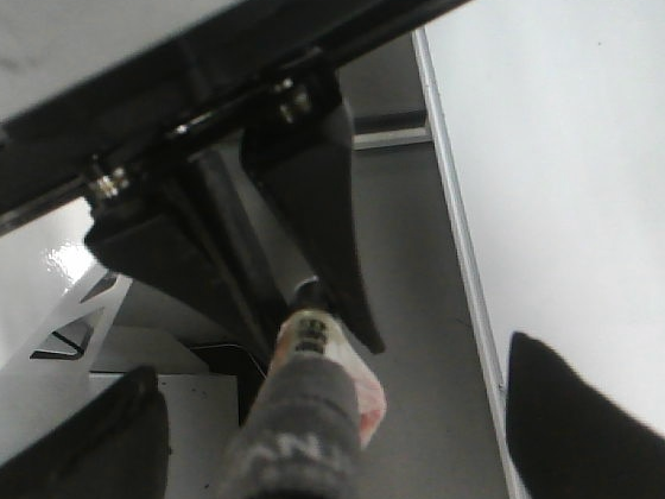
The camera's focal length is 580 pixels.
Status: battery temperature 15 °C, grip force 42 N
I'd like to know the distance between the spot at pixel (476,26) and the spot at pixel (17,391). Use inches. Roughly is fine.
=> 19
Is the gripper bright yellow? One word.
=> No
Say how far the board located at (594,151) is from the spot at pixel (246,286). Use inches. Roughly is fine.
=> 13
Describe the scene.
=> A black gripper holds a dark, marker-like object with pale lettering on its near end and a pinkish-white part further along. Behind it are a grey surface with a light metal edge and a plain white area. Dark, blurry shapes show at the lower corners.
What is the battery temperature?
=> The battery temperature is 15 °C.
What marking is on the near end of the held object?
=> Pale, blurry lettering
